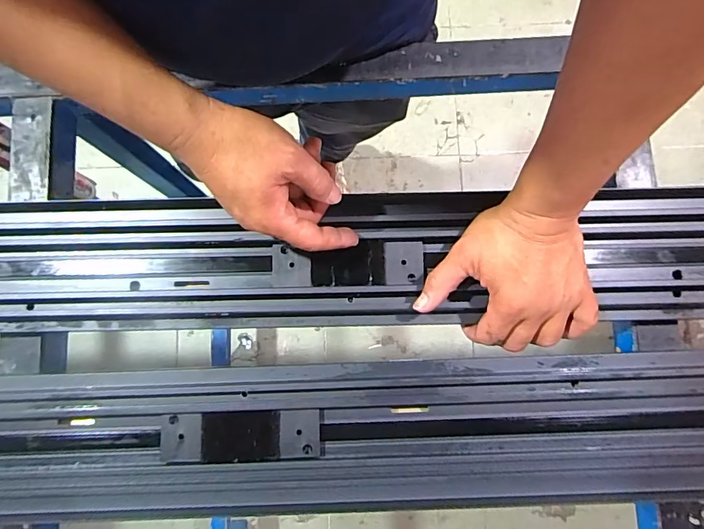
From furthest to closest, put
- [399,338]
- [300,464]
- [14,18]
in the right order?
[399,338]
[300,464]
[14,18]

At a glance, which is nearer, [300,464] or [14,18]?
[14,18]

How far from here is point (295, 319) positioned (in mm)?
416

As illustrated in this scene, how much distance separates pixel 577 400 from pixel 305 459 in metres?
0.246

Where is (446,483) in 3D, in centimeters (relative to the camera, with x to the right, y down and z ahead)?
(8.3, 19.1, 39.4)

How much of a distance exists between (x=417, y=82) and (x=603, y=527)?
3.991 feet

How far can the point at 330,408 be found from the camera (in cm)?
39.9

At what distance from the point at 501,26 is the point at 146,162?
1.178m

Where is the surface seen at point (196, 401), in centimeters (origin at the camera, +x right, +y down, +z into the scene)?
(-14.1, 12.4, 40.7)

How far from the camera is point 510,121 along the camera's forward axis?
1303mm

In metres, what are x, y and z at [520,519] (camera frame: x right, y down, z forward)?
(0.437, 0.659, 1.166)

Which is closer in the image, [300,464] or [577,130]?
[577,130]

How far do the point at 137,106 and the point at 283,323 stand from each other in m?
0.214

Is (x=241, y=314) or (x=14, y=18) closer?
(x=14, y=18)

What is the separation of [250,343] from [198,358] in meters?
0.149

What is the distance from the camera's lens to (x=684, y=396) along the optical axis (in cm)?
39.3

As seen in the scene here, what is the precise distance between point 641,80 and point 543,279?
16.4 cm

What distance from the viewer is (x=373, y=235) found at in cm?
41.1

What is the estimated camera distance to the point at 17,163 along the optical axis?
18.16 inches

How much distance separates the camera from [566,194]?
13.07 inches

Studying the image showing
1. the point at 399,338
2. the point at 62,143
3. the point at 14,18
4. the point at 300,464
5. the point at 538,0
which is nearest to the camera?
the point at 14,18

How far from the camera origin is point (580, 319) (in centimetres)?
39.0

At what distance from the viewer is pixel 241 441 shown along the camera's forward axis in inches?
15.50
